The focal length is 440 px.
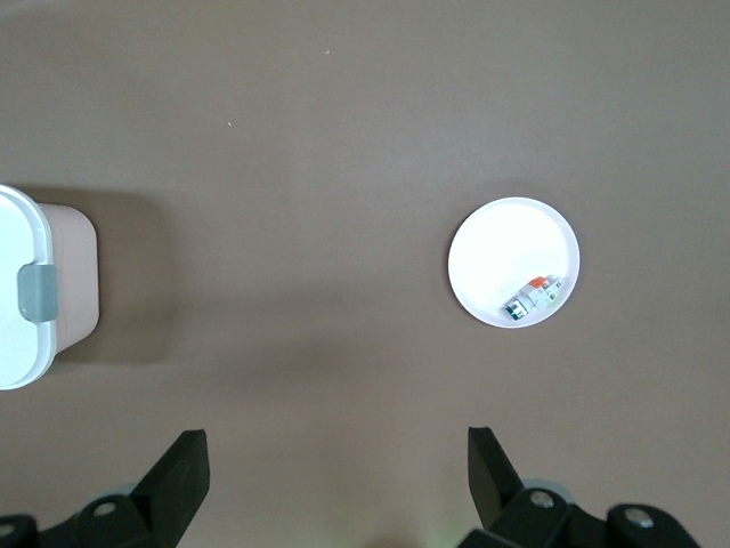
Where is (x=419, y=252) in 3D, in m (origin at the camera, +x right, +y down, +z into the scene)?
(0.074, -0.033, 0.636)

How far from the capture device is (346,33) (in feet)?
1.960

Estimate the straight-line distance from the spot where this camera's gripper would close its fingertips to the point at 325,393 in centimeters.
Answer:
51.7

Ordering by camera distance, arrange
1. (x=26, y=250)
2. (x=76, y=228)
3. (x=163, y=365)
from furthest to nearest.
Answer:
(x=163, y=365)
(x=76, y=228)
(x=26, y=250)

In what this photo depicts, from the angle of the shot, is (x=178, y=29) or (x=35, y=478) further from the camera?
(x=35, y=478)

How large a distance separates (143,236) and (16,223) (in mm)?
169

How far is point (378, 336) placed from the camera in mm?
652

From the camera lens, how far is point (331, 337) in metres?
0.653

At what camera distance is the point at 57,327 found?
52.8 cm

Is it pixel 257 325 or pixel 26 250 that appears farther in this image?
pixel 257 325

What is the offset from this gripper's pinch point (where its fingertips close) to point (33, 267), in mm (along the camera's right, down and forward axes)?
(-359, -69, 320)

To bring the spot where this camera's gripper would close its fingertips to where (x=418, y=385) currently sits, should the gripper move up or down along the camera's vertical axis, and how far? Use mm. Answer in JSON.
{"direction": "down", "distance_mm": 104}

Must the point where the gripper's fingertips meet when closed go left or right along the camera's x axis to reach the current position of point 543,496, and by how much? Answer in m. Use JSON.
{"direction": "right", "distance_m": 0.053}

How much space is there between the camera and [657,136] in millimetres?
610

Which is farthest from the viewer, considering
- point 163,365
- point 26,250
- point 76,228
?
point 163,365

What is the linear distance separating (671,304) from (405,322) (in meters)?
0.390

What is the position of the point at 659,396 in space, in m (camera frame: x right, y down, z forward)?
(0.441, 0.183, 0.660)

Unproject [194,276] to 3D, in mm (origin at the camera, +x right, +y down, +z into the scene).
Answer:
(-253, 2, 644)

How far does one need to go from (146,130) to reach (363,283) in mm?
375

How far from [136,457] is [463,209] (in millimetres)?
627

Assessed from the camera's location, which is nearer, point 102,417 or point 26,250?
point 26,250

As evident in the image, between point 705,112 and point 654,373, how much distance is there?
37.8 cm

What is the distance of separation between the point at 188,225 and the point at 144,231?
6.6cm

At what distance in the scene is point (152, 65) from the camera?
23.83 inches

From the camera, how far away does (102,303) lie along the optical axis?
2.135 ft

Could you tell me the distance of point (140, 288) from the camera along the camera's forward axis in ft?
2.124

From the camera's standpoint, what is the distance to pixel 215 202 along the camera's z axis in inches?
24.79
